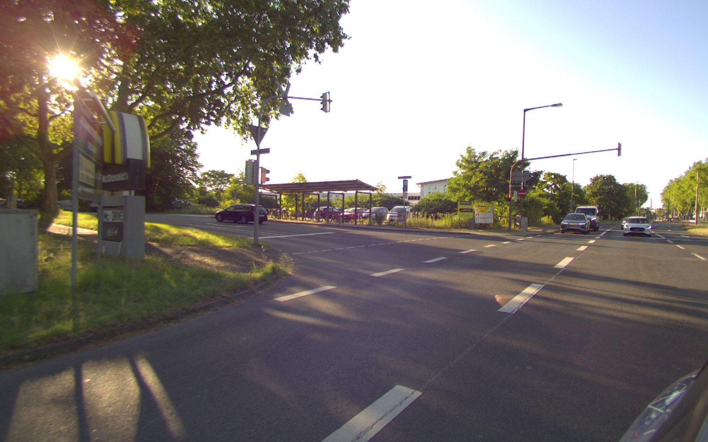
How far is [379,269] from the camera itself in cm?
988

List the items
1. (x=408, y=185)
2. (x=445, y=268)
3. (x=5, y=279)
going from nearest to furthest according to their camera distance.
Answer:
1. (x=5, y=279)
2. (x=445, y=268)
3. (x=408, y=185)

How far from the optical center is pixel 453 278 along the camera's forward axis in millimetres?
8594

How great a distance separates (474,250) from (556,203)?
48.2 meters

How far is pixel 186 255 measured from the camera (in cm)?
1057

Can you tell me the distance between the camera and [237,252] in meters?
11.5

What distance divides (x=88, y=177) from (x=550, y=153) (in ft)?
94.5

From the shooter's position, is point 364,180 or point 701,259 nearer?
point 701,259

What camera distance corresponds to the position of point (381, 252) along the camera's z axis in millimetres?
13224

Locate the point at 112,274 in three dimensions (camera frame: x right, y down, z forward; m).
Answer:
(-4.00, 0.85, 6.33)

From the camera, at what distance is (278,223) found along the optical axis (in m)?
28.2

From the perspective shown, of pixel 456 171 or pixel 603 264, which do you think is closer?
pixel 603 264

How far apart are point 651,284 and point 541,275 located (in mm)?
2080

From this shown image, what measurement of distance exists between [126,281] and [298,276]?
3.69 metres

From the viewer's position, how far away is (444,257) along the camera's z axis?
12248 mm

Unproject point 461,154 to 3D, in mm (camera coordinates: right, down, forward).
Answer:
(10076, -5961, 35591)

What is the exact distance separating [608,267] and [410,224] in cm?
1900

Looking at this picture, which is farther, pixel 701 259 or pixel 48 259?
pixel 701 259

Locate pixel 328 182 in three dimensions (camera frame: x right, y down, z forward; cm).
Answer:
(-220, -329, 3336)

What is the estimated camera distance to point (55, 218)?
20448mm

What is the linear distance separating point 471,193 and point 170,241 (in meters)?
25.4

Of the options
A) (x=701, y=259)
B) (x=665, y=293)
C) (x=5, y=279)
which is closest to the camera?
(x=5, y=279)

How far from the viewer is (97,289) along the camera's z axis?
5.85m
